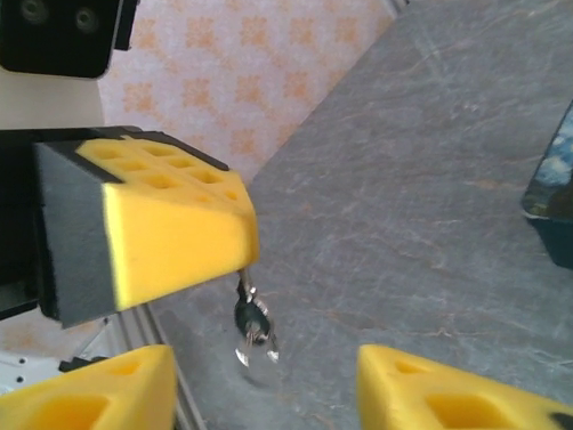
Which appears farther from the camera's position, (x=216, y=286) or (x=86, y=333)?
(x=86, y=333)

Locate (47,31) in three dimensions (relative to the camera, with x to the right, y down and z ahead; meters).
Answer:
(-0.080, -0.062, 0.143)

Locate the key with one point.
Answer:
(255, 324)

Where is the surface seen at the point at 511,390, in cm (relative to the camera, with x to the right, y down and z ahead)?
(3.6, 2.8, 7.4)

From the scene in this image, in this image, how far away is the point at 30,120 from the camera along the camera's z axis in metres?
0.156

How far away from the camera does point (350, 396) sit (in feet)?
1.362

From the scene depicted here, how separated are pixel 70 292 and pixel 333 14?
0.783 m

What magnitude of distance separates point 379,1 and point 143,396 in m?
0.894

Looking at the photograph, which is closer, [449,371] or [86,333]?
[449,371]

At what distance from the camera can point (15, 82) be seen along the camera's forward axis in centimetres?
15.0

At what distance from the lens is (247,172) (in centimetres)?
79.9

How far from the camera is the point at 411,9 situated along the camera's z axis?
0.780 meters

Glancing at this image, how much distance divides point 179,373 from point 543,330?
0.416 meters

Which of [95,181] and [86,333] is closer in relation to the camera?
[95,181]

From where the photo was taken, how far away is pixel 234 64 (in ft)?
2.422

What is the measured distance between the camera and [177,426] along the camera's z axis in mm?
509

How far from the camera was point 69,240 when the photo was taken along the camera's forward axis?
0.126m

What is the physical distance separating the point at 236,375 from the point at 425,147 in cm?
35.1
